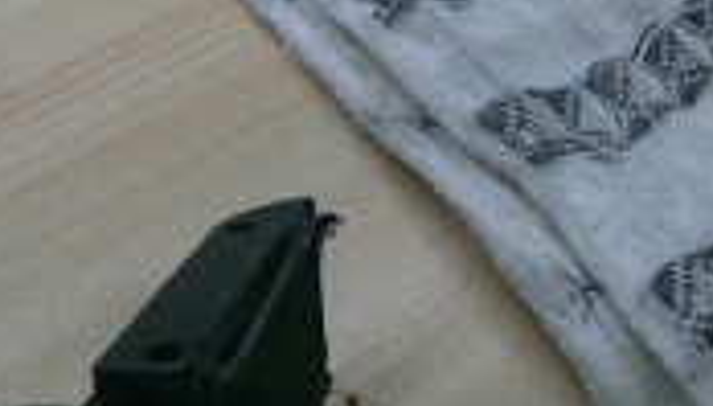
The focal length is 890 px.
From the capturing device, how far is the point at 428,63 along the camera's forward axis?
13.3cm

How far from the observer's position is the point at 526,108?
0.13m

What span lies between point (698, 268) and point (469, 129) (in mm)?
37

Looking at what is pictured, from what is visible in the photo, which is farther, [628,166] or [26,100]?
[26,100]

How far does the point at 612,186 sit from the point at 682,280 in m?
0.02

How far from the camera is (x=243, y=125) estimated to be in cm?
13.9

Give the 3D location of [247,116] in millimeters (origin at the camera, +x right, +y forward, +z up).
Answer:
(-16, 140, 13)

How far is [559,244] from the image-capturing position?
117mm

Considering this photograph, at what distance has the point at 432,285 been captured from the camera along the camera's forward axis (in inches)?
4.92

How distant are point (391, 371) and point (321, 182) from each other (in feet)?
0.10

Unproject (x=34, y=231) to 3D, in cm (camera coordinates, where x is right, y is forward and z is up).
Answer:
(-4.4, 13.3, -0.4)

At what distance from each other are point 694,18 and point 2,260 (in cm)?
10.8

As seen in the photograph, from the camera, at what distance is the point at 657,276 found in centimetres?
11.1

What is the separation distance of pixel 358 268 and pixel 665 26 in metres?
0.06

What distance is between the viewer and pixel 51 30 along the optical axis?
149 millimetres

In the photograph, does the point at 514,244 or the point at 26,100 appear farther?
the point at 26,100

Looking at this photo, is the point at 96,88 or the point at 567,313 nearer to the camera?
the point at 567,313

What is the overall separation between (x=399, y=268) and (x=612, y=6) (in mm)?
54

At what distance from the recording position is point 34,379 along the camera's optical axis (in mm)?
123

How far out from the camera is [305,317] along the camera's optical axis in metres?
0.09

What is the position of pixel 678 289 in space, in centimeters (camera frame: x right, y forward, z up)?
(4.1, 11.0, -1.1)
